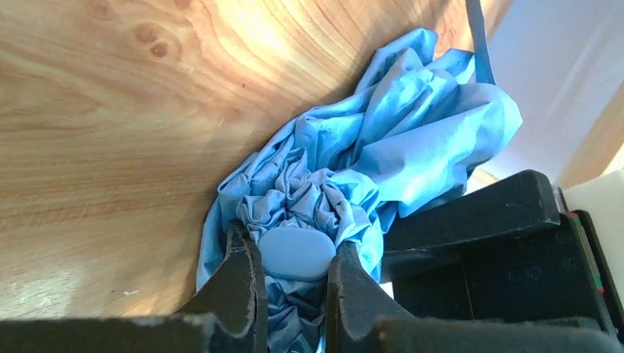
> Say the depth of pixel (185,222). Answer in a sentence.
The camera sees pixel (185,222) at a depth of 12.6 centimetres.
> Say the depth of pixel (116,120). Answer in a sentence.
The camera sees pixel (116,120) at a depth of 8.2 centimetres.
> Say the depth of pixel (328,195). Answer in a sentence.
The camera sees pixel (328,195) at a depth of 13.9 centimetres.
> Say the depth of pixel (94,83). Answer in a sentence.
The camera sees pixel (94,83) at a depth of 7.3 centimetres.
